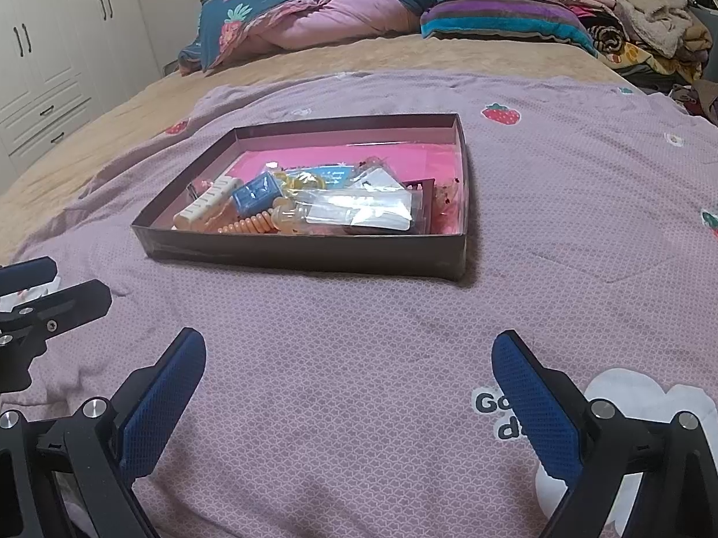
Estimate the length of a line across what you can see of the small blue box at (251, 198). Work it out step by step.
Physical size ≈ 4.4 cm
Edge pixels: (236, 206), (278, 185)
Size in the image = sqrt((278 - 236)^2 + (206 - 185)^2) = 47 px
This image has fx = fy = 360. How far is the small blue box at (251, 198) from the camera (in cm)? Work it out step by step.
Depth = focal length * physical size / size in the image = 360 * 4.4 / 47 = 33.7 cm
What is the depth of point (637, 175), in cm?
29.0
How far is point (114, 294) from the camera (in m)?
0.285
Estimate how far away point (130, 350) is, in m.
0.230
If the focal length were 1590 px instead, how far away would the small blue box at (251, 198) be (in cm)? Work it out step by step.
Depth = focal length * physical size / size in the image = 1590 * 4.4 / 47 = 148.9 cm
